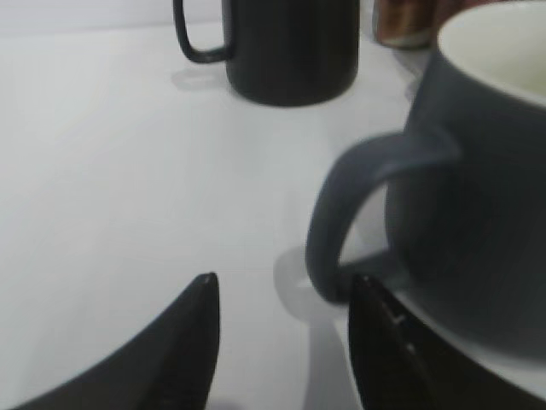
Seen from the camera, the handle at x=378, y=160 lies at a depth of 104 millimeters.
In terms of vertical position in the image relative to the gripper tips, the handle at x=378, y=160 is further up.
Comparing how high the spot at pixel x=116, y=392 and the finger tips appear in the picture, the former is lower.
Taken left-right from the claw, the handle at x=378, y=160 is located 23 millimeters right.
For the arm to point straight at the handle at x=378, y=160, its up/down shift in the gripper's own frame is 46 millimeters up.
